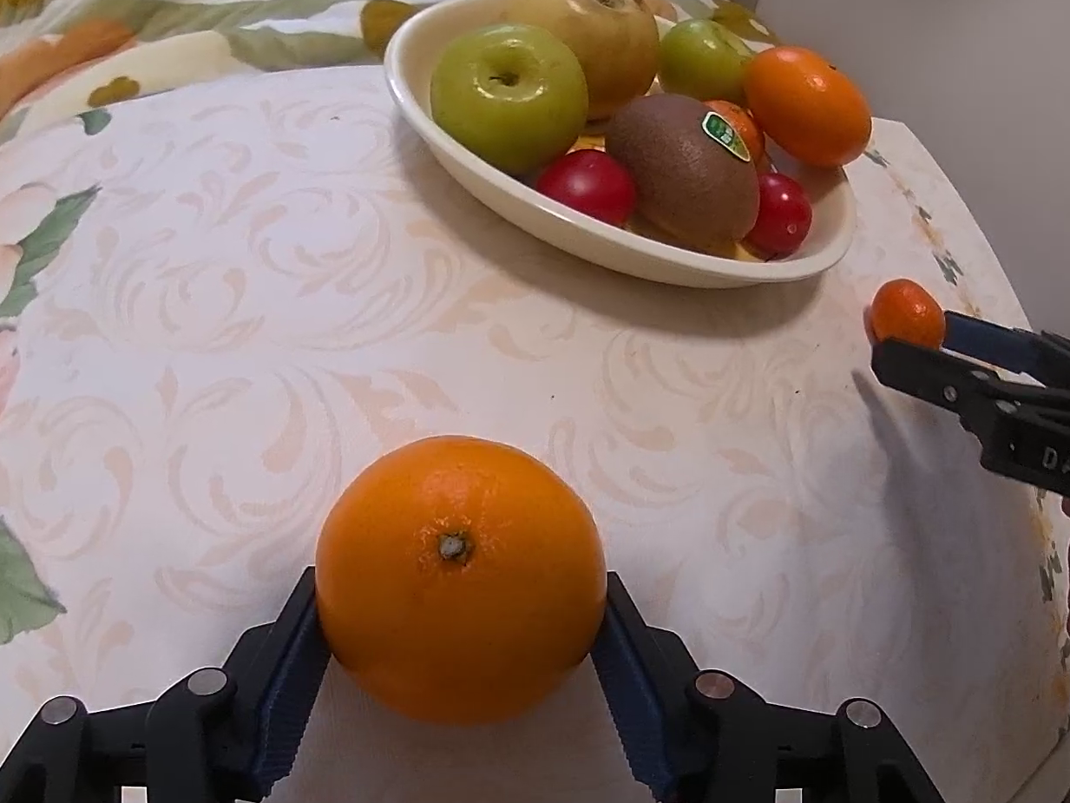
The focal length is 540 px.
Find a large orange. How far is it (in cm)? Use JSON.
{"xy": [459, 561], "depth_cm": 8.5}
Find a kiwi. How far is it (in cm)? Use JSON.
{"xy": [695, 188], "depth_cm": 14.3}
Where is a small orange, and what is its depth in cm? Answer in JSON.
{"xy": [802, 102], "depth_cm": 14.2}
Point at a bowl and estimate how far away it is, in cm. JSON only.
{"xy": [411, 55], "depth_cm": 16.9}
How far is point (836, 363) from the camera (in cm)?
17.1
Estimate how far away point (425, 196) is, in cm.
17.6
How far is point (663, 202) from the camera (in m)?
0.151
